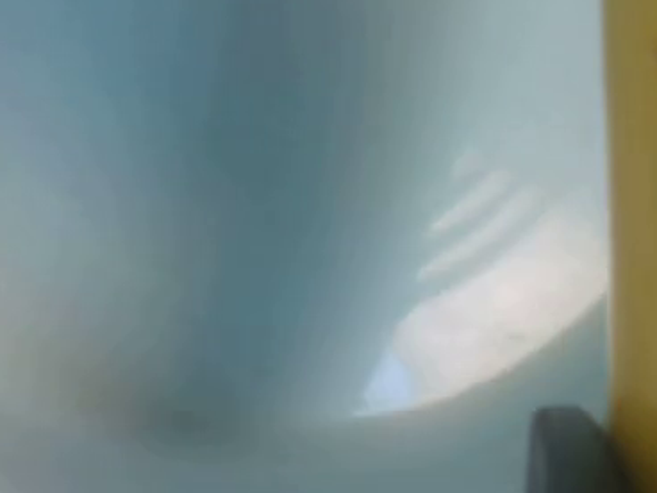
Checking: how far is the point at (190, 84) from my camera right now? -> 195mm
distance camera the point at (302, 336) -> 209mm
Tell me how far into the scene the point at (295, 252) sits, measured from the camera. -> 204mm
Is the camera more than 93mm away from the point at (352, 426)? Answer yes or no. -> yes
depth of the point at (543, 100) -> 207mm
